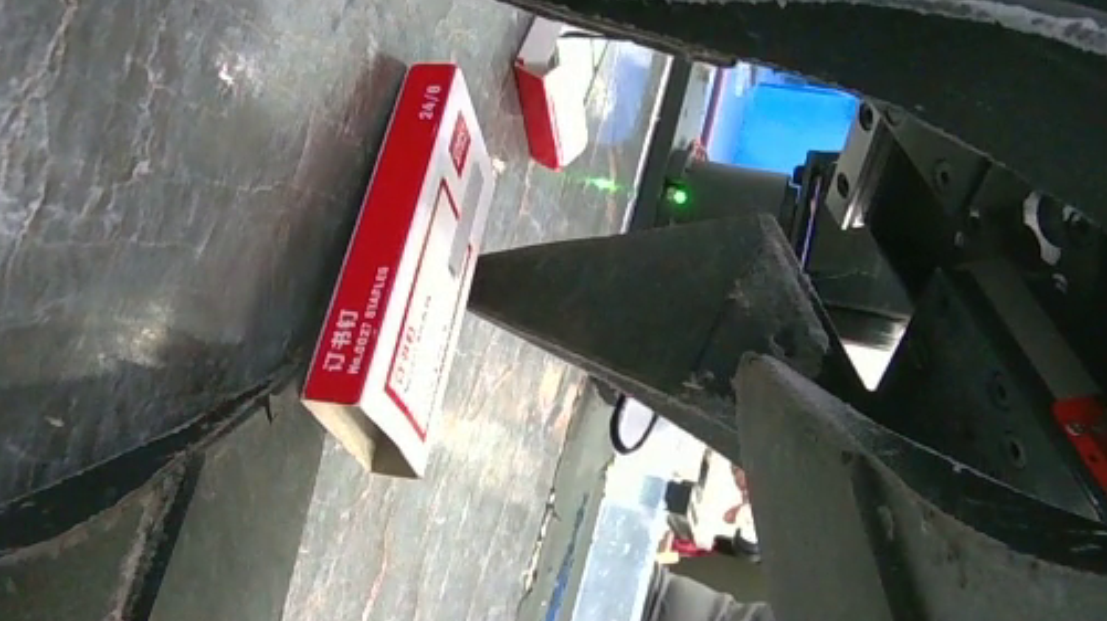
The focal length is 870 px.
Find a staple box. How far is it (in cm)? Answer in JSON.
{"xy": [378, 367], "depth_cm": 13.6}
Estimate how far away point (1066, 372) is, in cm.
13.7
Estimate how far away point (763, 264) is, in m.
0.198
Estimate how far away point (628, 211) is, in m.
0.409
